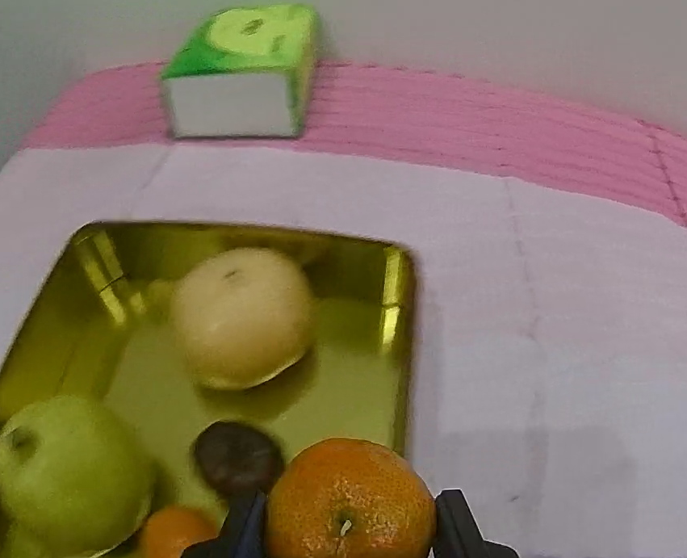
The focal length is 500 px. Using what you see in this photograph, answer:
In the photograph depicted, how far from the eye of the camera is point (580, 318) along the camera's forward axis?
0.853 feet

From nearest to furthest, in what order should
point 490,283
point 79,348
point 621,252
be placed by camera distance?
point 79,348 → point 490,283 → point 621,252

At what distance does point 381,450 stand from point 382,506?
0.056ft

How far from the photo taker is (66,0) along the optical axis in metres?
0.390

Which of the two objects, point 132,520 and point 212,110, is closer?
point 132,520

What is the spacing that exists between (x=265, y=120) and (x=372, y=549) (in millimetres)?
314

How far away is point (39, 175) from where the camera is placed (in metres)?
0.345

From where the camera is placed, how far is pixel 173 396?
0.225m

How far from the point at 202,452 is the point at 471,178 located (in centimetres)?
25.1

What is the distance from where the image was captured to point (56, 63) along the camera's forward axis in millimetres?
450

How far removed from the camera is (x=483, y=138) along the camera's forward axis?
14.43 inches

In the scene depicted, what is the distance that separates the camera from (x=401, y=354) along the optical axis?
24.1 centimetres

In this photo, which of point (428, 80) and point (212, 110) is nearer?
point (212, 110)

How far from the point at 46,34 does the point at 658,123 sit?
24.73 inches

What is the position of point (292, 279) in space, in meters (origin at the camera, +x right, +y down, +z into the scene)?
(-0.022, 0.000, 0.218)

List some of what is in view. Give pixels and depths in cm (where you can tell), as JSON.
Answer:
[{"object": "gold tin tray", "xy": [400, 327]}, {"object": "green tissue pack", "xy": [242, 67], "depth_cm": 31.5}, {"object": "green apple", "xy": [68, 474], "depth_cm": 14.4}, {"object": "pale pear", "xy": [240, 316], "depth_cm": 20.3}, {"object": "round orange mandarin", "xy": [349, 533], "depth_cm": 9.2}]

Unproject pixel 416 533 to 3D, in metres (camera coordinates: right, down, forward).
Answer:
(0.016, 0.054, 0.096)

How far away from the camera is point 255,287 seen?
0.207 meters
